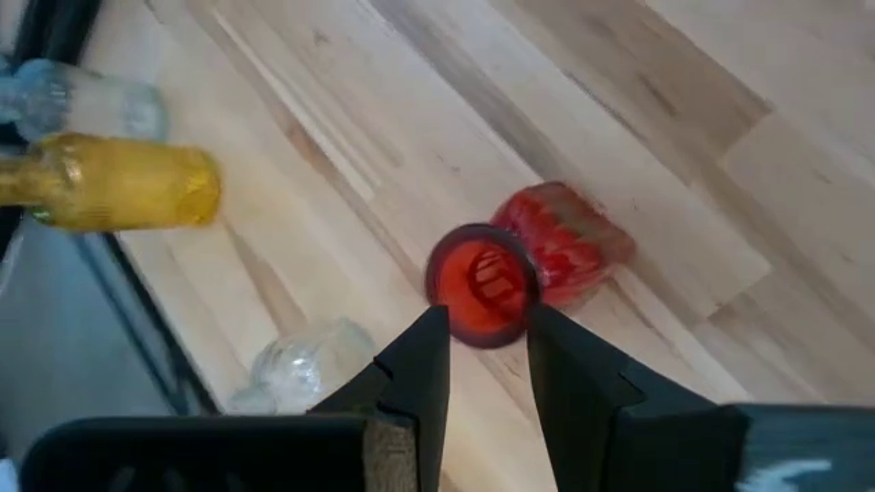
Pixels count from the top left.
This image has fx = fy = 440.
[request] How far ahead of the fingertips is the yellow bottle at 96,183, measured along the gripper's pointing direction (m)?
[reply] 0.172 meters
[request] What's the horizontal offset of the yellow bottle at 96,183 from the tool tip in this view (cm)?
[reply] Left: 22.8 centimeters
